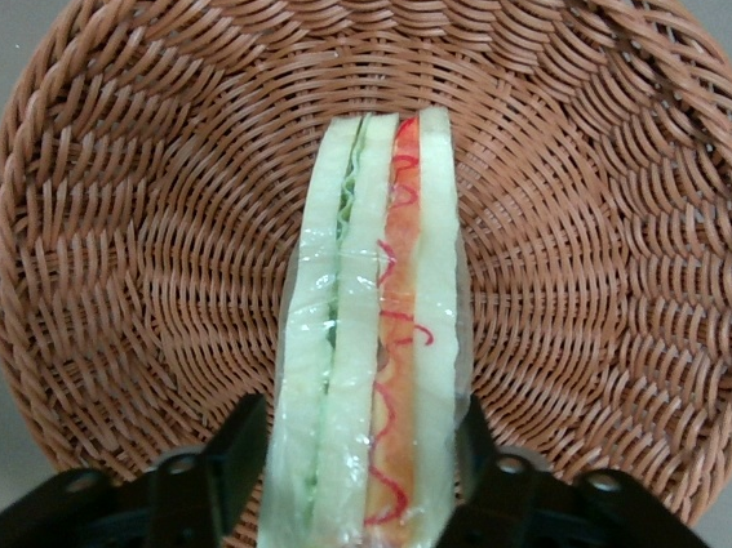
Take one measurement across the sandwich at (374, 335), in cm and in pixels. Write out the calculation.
True span ≈ 5.4 cm
Endpoints: (284, 325), (470, 347)
Span in pixels = √((470 - 284)² + (347 - 325)²) = 187 px
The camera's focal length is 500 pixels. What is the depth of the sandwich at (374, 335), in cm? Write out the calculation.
Distance = focal length × true span / span in pixels = 500 × 5.4 / 187 = 14.4 cm
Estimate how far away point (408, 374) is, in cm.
13.5
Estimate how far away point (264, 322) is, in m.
0.23
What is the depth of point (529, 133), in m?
0.20
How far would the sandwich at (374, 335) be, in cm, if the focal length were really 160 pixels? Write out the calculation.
Distance = focal length × true span / span in pixels = 160 × 5.4 / 187 = 4.6 cm
